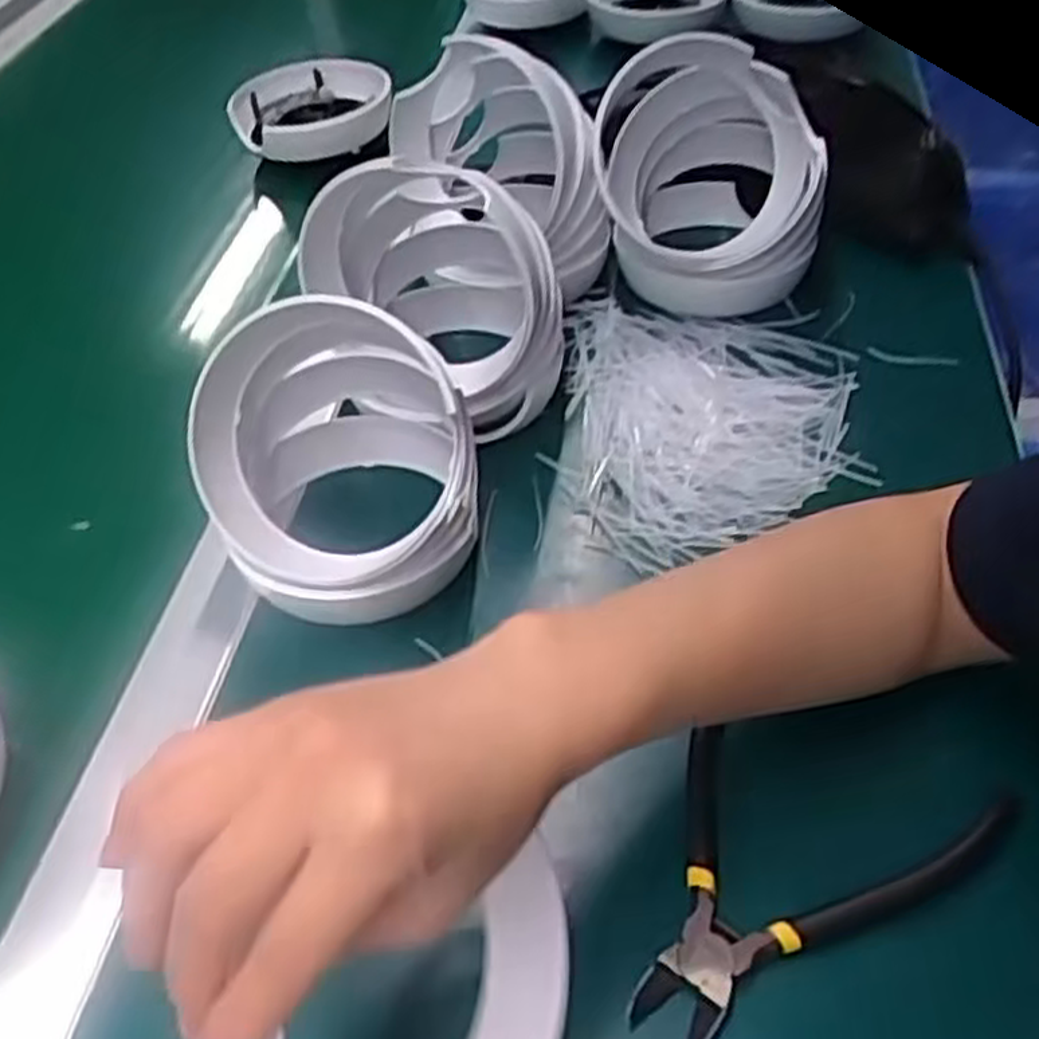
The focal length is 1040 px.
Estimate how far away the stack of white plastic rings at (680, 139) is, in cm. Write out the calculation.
Endpoints: (709, 32), (709, 318)
Physical size ≈ 16.5 cm
Apparent size = 318 − 32 = 286 px
Depth = focal length × physical size ÷ apparent size = 1040 × 16.5 ÷ 286 = 60.0 cm
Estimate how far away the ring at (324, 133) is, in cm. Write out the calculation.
Endpoints: (228, 119), (392, 92)
Physical size ≈ 12.4 cm
Apparent size = √((392 − 228)² + (119 − 92)²) = 166 px
Depth = focal length × physical size ÷ apparent size = 1040 × 12.4 ÷ 166 = 77.7 cm
